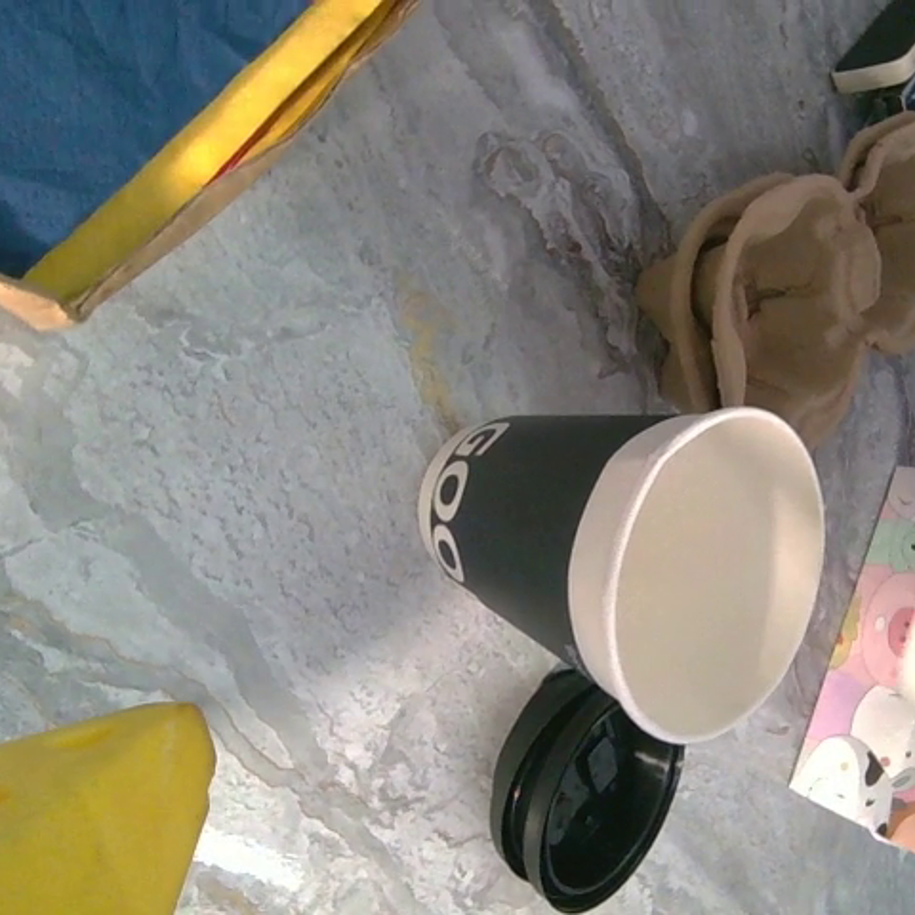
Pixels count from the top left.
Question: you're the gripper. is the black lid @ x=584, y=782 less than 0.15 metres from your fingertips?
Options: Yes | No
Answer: No

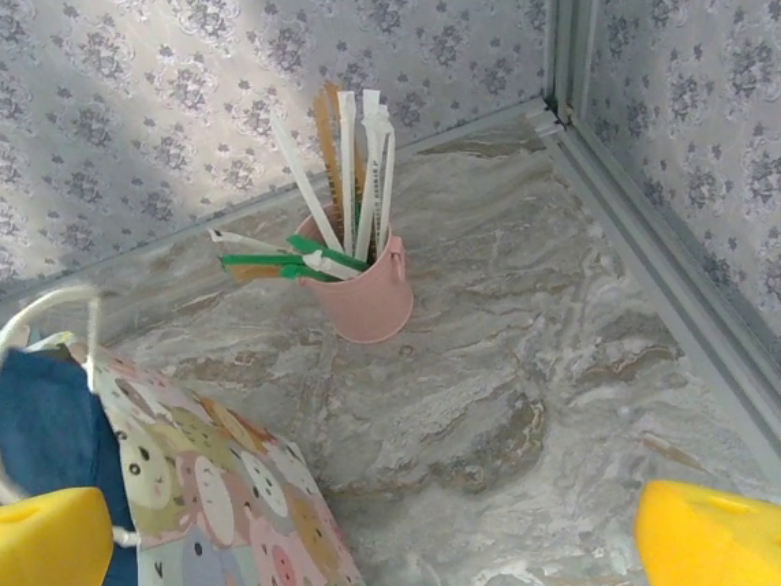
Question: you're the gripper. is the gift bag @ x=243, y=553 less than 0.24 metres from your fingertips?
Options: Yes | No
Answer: Yes

